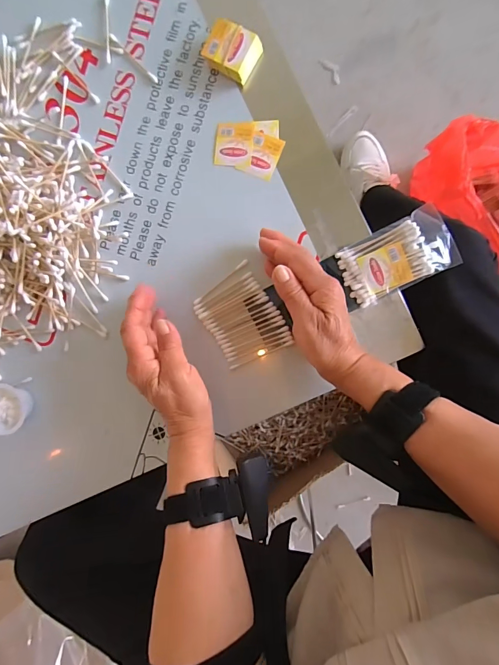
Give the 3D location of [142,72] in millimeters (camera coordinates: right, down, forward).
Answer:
(-115, -279, 403)

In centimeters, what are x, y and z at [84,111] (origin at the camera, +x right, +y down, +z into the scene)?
(-18.1, -24.2, 41.3)

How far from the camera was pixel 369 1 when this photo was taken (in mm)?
799

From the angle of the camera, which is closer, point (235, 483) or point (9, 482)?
point (235, 483)

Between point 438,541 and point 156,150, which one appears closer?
point 438,541

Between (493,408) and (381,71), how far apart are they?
0.776 m

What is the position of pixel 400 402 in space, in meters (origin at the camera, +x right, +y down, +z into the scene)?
(0.117, 0.055, 0.293)

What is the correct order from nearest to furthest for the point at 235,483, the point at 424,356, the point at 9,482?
the point at 235,483 < the point at 424,356 < the point at 9,482

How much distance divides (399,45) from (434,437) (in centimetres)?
86.4

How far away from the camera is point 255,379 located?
15.71 inches

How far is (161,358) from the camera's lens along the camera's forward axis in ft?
1.100

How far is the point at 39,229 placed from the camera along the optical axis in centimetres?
38.1

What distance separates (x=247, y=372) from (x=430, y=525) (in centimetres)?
21.0

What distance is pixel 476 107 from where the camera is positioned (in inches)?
31.55

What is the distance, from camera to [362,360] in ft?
1.063

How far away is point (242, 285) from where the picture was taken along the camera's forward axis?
39.9cm

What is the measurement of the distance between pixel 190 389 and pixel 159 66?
13.56 inches

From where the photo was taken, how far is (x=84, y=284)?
1.343 feet

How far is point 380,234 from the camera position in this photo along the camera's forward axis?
37.3 centimetres

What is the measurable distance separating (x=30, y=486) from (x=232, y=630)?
29.6 centimetres

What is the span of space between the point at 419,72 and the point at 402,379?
2.702 ft

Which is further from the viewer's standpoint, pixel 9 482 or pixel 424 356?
pixel 9 482

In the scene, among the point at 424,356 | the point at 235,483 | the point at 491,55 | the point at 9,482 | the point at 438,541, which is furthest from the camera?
the point at 491,55
